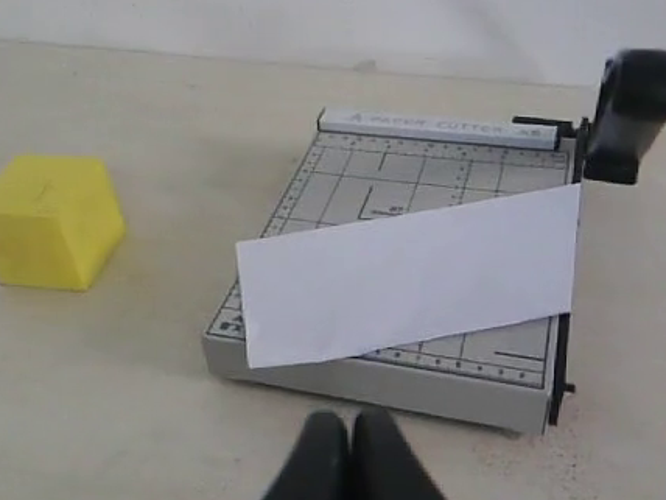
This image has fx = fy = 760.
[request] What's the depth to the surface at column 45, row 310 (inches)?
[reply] 19 inches
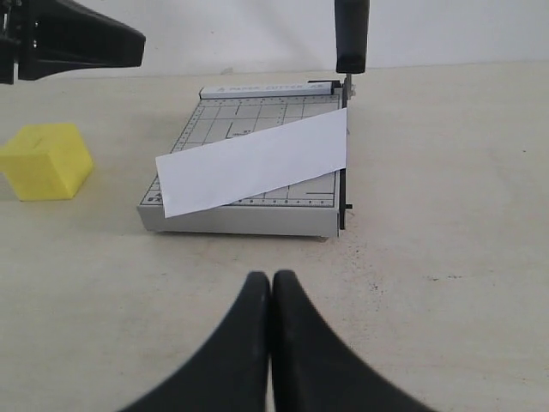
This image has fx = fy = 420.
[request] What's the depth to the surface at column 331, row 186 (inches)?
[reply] 14 inches
